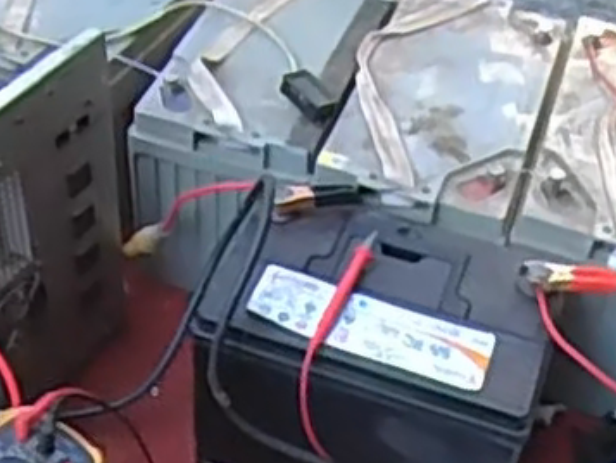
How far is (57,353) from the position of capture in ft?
3.18

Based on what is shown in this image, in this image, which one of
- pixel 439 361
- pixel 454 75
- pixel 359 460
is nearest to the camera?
pixel 439 361

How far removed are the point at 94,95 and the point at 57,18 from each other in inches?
8.51

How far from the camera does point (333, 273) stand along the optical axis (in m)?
0.85

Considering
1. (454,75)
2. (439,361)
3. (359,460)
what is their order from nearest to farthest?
1. (439,361)
2. (359,460)
3. (454,75)

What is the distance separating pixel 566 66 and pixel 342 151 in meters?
0.25

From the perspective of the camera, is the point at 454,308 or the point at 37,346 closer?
the point at 454,308

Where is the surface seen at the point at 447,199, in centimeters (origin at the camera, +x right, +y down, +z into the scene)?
(11.3, -2.6, 91.5)

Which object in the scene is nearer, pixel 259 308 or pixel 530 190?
pixel 259 308

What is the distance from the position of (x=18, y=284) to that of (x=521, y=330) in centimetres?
38.8

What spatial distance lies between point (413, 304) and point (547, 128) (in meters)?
0.24

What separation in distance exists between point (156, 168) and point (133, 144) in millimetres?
30

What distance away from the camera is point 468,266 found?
2.836 feet

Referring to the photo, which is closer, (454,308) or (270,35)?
(454,308)

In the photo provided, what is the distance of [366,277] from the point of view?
0.85 m

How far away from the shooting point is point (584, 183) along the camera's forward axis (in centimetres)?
92.6

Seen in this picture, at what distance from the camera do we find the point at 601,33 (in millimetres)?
1090

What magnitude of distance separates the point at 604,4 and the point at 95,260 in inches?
35.11

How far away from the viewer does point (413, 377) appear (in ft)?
2.59

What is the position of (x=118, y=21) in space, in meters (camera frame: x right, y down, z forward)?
(-0.177, -0.196, 1.045)

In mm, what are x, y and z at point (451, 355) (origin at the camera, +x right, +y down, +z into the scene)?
(101, 87, 799)

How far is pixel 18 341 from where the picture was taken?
89.3 cm

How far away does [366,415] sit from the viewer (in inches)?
34.58
